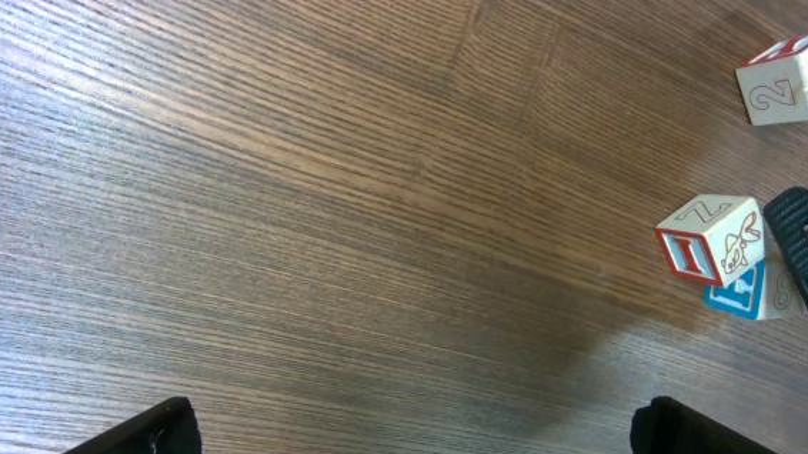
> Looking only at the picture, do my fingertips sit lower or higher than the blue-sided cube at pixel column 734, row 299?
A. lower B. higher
A.
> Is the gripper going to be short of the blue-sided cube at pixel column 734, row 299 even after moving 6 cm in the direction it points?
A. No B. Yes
B.
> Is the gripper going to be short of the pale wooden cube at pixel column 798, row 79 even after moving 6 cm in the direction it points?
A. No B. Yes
B.
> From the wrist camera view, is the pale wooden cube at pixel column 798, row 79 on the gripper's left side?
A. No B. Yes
A.
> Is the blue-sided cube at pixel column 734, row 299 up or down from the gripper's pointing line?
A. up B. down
B.
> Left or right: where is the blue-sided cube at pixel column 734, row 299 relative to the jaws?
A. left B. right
B.
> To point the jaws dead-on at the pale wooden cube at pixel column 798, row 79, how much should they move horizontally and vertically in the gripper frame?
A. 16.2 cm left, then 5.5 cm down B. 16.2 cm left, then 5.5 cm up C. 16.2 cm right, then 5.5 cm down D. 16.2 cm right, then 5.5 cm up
D.
